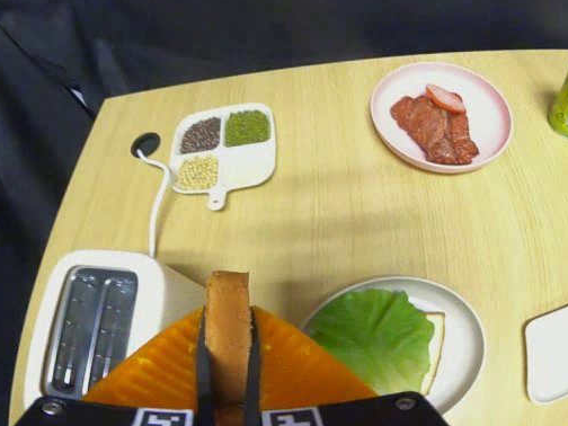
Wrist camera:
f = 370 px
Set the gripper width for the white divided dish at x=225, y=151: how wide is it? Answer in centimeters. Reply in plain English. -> Edge to edge, the white divided dish at x=225, y=151 spans 15.9 cm.
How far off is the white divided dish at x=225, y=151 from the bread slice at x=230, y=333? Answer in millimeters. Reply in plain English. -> The bread slice at x=230, y=333 and the white divided dish at x=225, y=151 are 435 mm apart.
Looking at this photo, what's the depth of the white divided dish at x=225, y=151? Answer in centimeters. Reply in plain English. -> Measured from the camera, the white divided dish at x=225, y=151 is 53.6 cm away.
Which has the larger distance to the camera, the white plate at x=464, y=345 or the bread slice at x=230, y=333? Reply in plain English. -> As for the white plate at x=464, y=345 and the bread slice at x=230, y=333, the farther away is the white plate.
